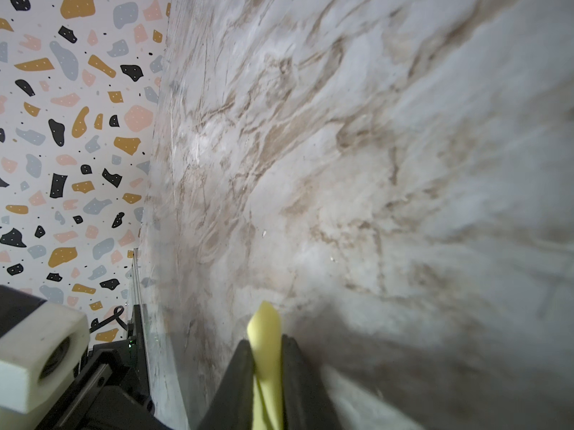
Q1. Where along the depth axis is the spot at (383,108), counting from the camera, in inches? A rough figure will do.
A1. 3 in

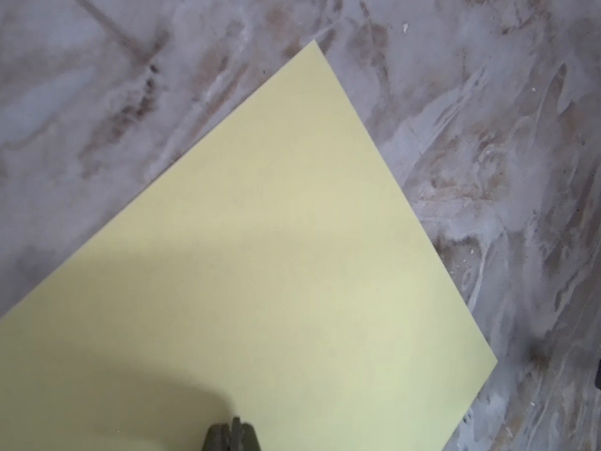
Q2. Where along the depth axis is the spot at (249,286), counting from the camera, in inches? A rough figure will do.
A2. 4 in

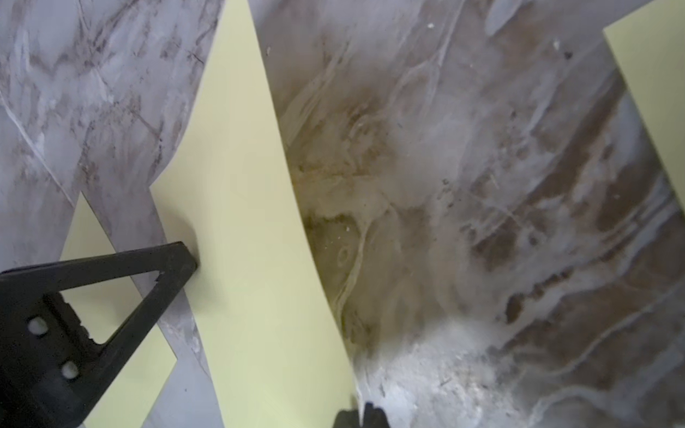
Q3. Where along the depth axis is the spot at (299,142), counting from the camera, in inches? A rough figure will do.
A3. 6 in

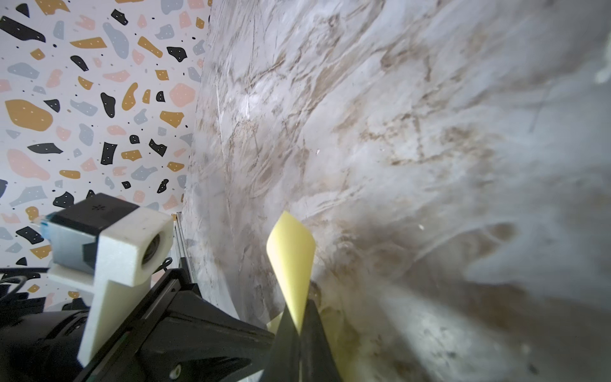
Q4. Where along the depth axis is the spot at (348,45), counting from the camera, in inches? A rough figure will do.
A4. 5 in

